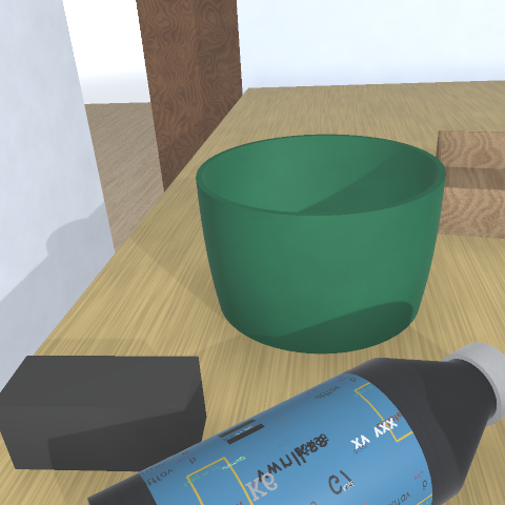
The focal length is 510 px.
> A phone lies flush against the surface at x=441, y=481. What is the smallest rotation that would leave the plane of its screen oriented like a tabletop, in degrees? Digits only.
78
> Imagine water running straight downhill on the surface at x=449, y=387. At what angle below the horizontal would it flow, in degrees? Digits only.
33
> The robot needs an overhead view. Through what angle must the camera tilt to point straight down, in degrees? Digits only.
62
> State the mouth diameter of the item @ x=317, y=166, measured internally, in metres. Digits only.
0.129
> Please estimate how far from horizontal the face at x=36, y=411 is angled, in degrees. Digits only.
88
